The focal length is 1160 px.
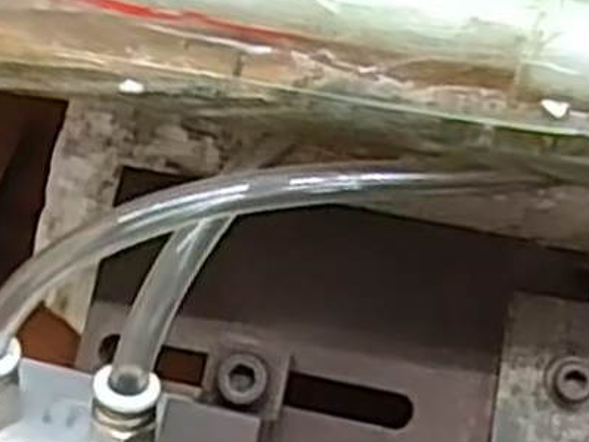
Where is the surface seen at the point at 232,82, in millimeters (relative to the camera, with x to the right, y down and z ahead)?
(-13, -28, 237)

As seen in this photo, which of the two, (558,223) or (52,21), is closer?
(52,21)

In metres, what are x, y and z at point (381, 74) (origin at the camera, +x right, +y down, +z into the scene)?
(0.017, -0.029, 0.232)

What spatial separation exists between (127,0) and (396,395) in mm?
128

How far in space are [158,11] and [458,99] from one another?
0.063m

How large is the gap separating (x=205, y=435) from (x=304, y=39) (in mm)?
81

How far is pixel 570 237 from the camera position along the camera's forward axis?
1.071 ft

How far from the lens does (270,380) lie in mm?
285

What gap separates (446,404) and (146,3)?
0.132 m

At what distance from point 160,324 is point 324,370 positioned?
75mm

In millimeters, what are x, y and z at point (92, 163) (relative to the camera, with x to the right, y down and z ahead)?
(-58, -16, 330)

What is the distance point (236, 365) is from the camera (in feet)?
0.920

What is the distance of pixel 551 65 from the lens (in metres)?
0.226

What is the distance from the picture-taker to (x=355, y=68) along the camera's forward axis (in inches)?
9.16

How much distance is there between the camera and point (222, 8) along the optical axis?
23.3 centimetres

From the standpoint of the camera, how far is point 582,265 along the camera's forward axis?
12.02 inches

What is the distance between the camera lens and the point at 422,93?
232 mm

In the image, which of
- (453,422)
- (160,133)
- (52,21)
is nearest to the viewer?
(52,21)

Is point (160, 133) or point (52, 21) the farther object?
point (160, 133)

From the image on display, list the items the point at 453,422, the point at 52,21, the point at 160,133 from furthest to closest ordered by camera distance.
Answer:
the point at 160,133 > the point at 453,422 > the point at 52,21

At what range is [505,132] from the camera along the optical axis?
0.235 meters

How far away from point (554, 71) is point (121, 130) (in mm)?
144
